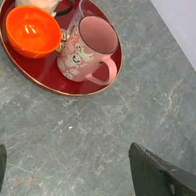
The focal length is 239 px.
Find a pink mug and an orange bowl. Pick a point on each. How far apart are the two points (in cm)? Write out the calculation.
Pink mug: at (88, 48), depth ~ 42.6 cm
Orange bowl: at (33, 30), depth ~ 49.1 cm
Difference in the image plane ~ 12.2 cm
Depth difference = 49.1 - 42.6 = 6.5 cm
Total distance = sqrt(difference in the image plane**2 + depth difference**2) = sqrt(12.2**2 + 6.5**2) = 13.8 cm
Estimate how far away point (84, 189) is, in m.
0.46
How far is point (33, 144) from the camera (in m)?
0.45
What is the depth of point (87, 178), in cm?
47.0
